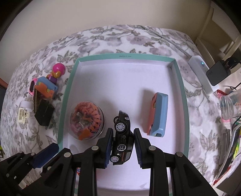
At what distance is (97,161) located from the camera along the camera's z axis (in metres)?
0.067

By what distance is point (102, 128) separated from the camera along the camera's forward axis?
0.484 feet

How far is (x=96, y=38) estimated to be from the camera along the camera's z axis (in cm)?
24.5

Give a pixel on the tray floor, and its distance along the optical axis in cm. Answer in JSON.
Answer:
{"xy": [120, 83], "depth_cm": 18.6}

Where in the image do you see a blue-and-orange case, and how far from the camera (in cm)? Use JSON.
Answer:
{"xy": [159, 114], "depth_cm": 12.4}

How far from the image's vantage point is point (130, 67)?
19.6cm

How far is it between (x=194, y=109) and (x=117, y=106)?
17.4 centimetres

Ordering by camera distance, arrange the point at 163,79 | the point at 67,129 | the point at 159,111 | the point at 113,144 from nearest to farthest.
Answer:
the point at 113,144
the point at 159,111
the point at 67,129
the point at 163,79

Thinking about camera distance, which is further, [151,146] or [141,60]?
[141,60]

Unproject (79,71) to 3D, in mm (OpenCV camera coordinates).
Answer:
(-105, -85, 197)

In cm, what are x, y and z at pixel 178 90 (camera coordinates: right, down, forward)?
(11.7, -3.4, 16.6)

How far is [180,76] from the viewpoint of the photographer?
6.12 inches

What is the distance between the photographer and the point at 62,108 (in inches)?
6.00

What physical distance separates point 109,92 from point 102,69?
0.064m

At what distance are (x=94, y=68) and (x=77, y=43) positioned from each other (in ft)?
0.553

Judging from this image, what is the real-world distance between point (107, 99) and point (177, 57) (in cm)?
22.8

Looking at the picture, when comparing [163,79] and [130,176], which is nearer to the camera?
[130,176]

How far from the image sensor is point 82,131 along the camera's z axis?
0.134 m

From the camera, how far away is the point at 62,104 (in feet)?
0.497

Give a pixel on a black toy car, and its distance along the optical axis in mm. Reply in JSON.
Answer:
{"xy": [122, 135], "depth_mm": 103}
